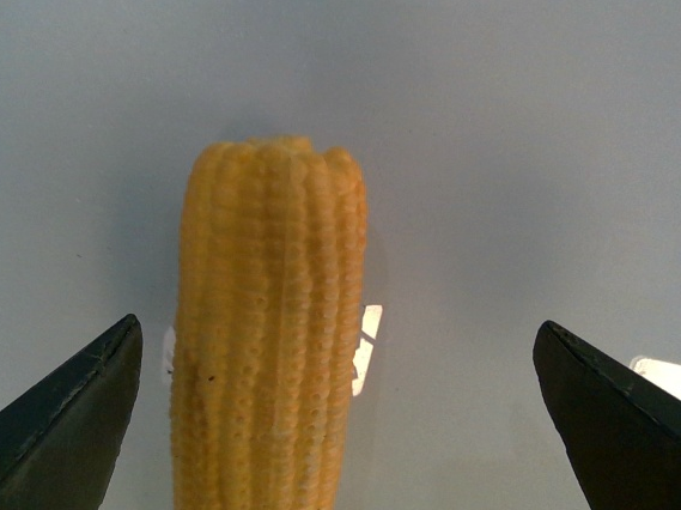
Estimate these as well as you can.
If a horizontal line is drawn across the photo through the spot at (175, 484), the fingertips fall above it.
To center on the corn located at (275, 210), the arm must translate left.
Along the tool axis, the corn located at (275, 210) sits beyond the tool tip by 0.02 metres.
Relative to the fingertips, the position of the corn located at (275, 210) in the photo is higher.
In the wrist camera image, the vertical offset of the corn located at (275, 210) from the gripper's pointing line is 0.02 metres up.
